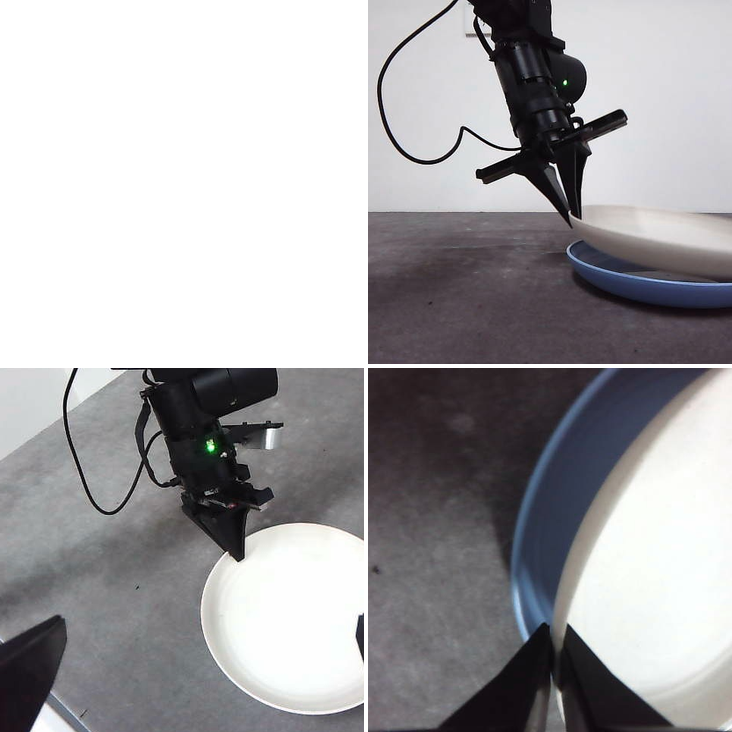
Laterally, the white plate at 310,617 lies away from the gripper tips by 10.7 cm right.
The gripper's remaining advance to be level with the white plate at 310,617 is 26.3 cm.
